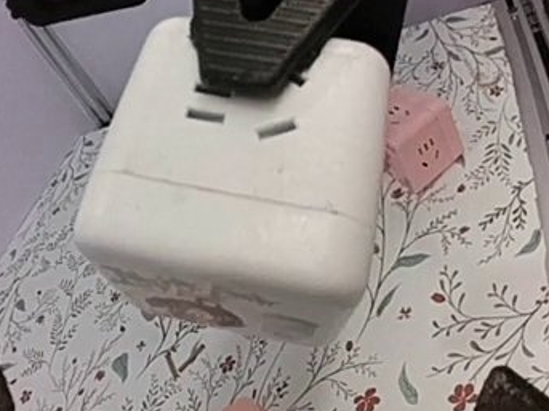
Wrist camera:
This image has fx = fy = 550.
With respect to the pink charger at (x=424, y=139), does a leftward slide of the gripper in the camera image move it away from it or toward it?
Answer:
away from it
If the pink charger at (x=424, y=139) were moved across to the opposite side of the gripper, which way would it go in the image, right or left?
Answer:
left
